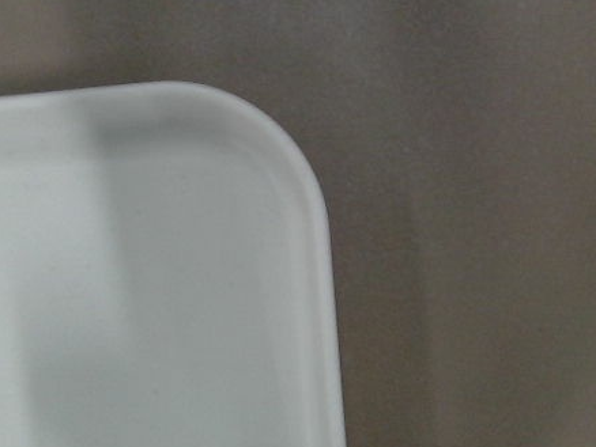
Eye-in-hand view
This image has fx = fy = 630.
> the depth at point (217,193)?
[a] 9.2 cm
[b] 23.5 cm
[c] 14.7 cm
[c]
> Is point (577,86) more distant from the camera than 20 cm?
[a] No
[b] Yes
[a]
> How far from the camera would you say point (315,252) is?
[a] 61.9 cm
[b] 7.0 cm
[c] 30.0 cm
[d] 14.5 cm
[d]
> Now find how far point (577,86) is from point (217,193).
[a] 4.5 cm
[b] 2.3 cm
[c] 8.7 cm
[c]
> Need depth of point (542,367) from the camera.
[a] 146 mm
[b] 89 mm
[a]
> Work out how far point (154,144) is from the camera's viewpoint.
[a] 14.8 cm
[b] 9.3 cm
[a]
